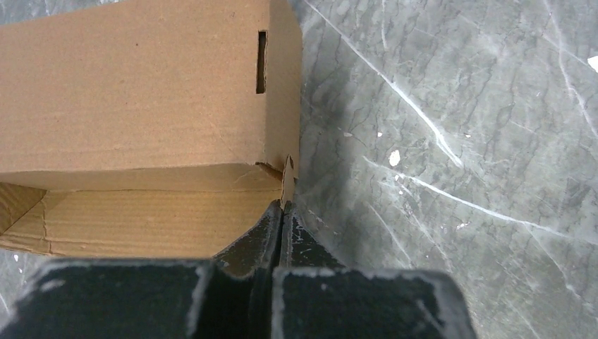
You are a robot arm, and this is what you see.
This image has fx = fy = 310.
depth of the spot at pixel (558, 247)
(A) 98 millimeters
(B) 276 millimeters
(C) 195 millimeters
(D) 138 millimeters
(D)
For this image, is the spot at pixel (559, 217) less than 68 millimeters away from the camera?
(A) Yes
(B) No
(B)
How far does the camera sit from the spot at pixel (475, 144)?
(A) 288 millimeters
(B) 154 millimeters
(B)
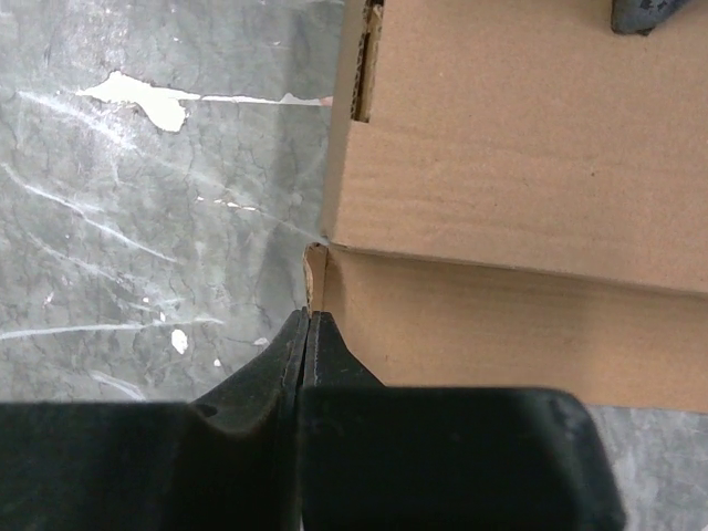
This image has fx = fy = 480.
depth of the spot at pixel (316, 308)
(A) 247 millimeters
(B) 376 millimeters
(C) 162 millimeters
(C)
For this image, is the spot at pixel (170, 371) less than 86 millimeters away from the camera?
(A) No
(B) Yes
(A)
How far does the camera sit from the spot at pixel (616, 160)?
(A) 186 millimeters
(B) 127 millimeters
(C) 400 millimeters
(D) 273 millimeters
(B)
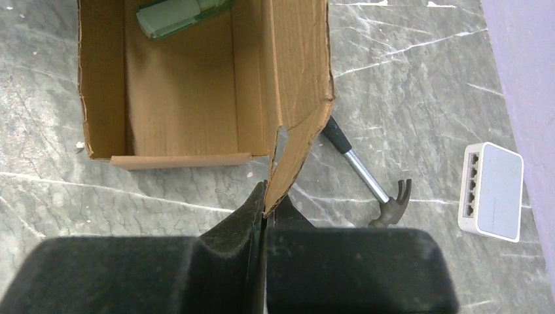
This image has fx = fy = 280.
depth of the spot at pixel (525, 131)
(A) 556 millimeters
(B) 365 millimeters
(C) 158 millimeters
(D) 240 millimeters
(B)
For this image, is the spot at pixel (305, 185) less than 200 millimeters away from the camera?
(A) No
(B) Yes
(A)
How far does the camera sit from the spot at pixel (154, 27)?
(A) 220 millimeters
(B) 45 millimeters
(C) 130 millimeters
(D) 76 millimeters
(A)
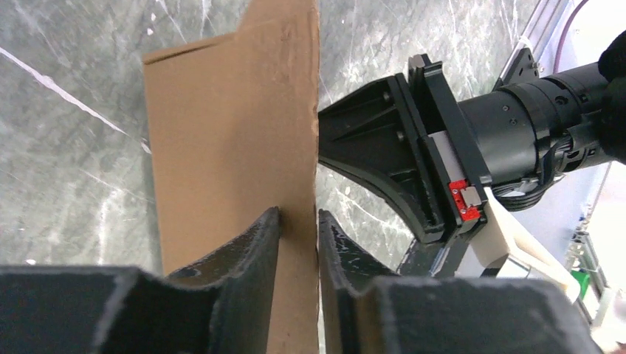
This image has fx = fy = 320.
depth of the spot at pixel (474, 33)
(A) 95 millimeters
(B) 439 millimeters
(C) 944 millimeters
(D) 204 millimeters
(B)
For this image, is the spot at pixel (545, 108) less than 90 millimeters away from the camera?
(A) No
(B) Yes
(A)
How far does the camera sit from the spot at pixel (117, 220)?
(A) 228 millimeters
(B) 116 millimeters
(A)
